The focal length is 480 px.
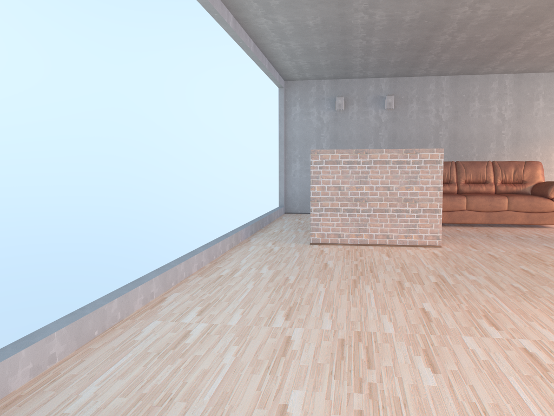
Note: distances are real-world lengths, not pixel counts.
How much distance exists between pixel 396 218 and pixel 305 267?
155 centimetres

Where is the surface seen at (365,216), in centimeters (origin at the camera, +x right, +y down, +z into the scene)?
(97, 10, 526)

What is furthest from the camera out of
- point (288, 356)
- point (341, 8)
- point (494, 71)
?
point (494, 71)

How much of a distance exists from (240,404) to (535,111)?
8337 millimetres

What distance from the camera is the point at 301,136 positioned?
8.94 meters

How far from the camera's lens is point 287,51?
21.8 ft

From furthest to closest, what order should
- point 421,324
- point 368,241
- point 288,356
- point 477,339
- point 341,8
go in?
point 368,241 → point 341,8 → point 421,324 → point 477,339 → point 288,356

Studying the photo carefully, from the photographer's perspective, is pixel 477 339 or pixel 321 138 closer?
pixel 477 339

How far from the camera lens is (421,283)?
11.7 ft

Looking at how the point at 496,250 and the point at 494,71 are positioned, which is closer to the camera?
the point at 496,250

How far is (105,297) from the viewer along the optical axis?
8.79 ft

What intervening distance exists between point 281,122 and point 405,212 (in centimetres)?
425

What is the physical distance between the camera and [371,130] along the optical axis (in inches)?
344

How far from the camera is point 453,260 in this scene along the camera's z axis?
445 centimetres

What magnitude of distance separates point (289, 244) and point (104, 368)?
138 inches

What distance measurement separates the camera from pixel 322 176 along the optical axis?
5301 mm

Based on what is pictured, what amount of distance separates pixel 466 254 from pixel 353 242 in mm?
1168

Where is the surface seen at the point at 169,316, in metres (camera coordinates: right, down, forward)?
(-0.63, 0.63, 2.78)

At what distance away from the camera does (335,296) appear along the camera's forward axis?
3.20 m

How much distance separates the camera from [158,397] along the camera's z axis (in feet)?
5.88

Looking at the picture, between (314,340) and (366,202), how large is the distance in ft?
10.0

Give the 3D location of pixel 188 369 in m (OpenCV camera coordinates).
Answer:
(-0.38, 0.69, 2.04)

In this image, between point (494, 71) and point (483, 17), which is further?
point (494, 71)
